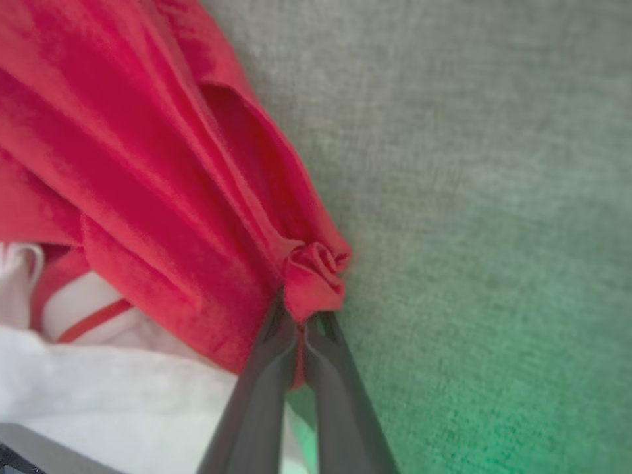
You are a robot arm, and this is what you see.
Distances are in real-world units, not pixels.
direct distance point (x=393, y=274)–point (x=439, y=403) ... 1.3 in
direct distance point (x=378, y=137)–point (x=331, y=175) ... 0.5 in
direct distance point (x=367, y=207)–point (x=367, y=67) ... 1.2 in
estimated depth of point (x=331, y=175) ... 2.9 in
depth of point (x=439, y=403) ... 3.1 in
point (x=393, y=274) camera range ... 2.9 in
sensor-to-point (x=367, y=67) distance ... 2.7 in
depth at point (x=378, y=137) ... 2.8 in
